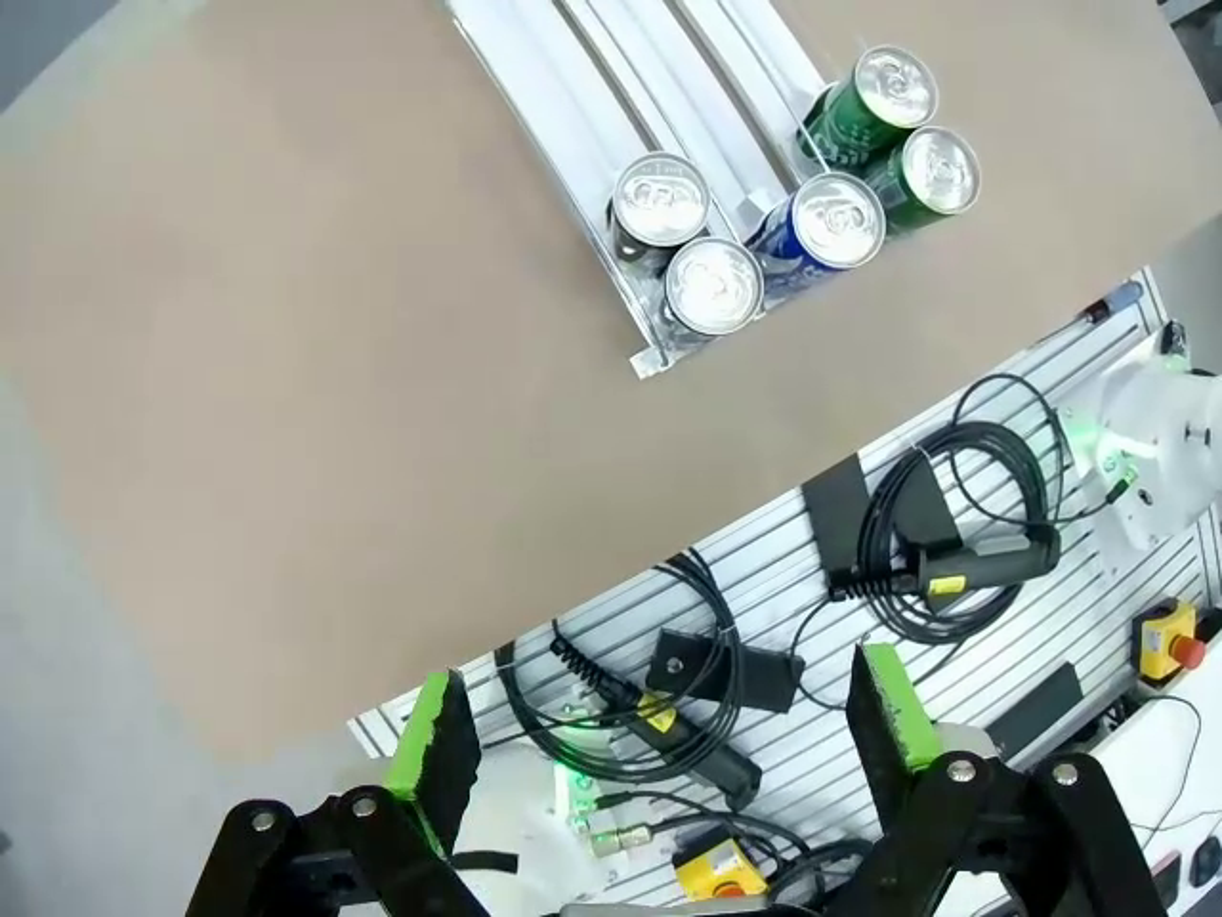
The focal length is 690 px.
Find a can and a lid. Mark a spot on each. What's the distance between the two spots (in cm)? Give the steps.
Can: at (875, 106), depth ≈ 32.1 cm
Lid: at (715, 277), depth ≈ 34.8 cm
Offset in the image plane ≈ 13.2 cm
Depth offset = 34.8 - 32.1 = 2.7 cm
Total distance = sqrt(offset in the image plane^2 + depth offset^2) = sqrt(13.2^2 + 2.7^2) = 13.5 cm
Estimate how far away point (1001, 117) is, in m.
0.458
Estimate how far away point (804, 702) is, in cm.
66.9
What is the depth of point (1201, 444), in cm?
48.1
